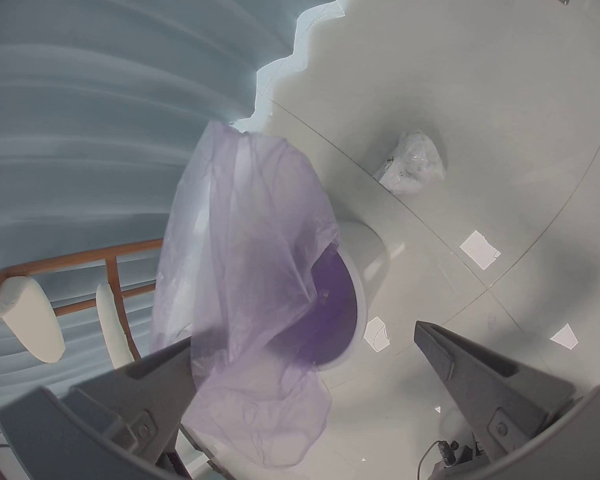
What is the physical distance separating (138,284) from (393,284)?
926 mm

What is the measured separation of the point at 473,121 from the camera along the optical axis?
252 mm

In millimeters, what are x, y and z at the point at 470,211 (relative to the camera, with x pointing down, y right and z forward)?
(-49, 303, 287)

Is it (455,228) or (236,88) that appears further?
(236,88)

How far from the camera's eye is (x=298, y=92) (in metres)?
0.466

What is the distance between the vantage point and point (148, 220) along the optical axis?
60.4 centimetres

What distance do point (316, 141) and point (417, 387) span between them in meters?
0.655

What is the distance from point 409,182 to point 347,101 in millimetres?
242

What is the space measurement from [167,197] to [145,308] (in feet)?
2.176

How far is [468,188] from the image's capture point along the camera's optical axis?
28.3cm

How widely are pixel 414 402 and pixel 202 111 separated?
38.08 inches

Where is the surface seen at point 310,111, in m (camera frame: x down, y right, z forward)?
(-0.319, 0.021, 0.454)

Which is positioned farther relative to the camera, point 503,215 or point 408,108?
point 408,108

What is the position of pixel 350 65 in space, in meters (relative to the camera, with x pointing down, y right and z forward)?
(-0.408, 0.108, 0.371)

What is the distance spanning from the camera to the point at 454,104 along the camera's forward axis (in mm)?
265

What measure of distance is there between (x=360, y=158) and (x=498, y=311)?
1.388ft

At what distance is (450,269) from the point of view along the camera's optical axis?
32.1 cm

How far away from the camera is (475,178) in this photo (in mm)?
272

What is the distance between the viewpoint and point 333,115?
16.57 inches

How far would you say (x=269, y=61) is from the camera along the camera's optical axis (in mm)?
484

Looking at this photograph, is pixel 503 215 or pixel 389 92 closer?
pixel 503 215
